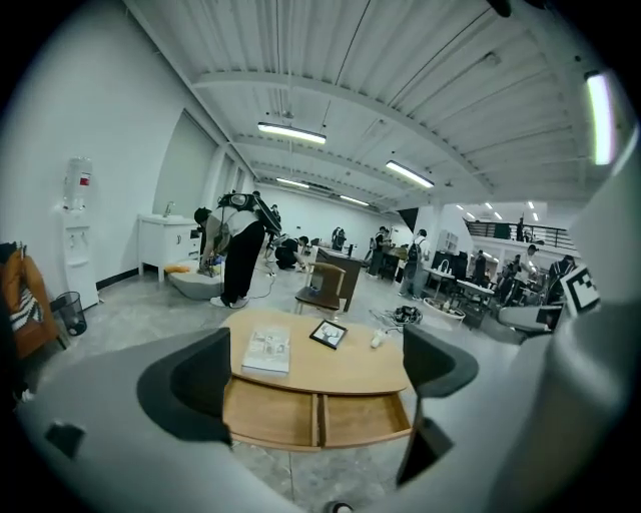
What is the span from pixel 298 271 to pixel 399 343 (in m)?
2.53

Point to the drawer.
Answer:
(285, 412)

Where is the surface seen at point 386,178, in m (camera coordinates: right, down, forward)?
(1.683, -1.971, 3.424)

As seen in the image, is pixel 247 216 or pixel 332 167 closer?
pixel 247 216

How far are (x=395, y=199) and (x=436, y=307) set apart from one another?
4.24m

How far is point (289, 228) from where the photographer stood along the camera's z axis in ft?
14.78

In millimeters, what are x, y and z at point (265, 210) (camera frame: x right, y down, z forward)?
(-517, -436, 1376)

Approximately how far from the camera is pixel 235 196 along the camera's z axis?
129.1 centimetres

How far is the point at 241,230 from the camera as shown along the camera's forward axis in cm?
128.3

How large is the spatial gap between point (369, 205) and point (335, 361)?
493.6cm

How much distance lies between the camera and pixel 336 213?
467.3cm

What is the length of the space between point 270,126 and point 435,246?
4646 mm

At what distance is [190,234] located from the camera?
6.175 feet

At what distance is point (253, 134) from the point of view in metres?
2.64

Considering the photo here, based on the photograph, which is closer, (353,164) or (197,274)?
(197,274)

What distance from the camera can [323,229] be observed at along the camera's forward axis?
4684 mm

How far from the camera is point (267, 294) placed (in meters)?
2.01

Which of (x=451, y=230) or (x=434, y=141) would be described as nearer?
(x=434, y=141)
